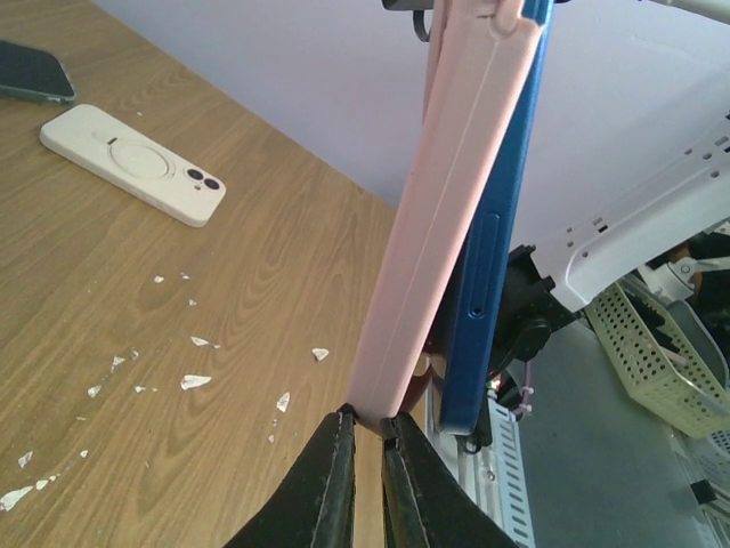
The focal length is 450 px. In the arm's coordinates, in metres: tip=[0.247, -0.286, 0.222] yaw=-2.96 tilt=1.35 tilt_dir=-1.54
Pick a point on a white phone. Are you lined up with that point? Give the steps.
White phone: at (89, 137)
Going straight down, the gripper lands at: (366, 439)
Gap right in the picture ≈ -0.163 m
Gap up in the picture ≈ 0.327 m
Picture right, in the arm's axes = (cos(yaw), sin(yaw)) = (cos(-2.96), sin(-2.96)) = (-0.984, -0.181)
Picture up, in the arm's axes = (-sin(yaw), cos(yaw)) = (0.181, -0.984)
Move = gap right * picture right + gap up * picture up = -0.163 * (-0.984, -0.181) + 0.327 * (0.181, -0.984) = (0.220, -0.292) m
Goal = tip + move = (0.247, -0.286) + (0.220, -0.292) = (0.467, -0.578) m
Length of the move = sqrt(0.220^2 + (-0.292)^2) = 0.366 m
Lined up (within 0.02 m)? 0.366 >= 0.02, so no
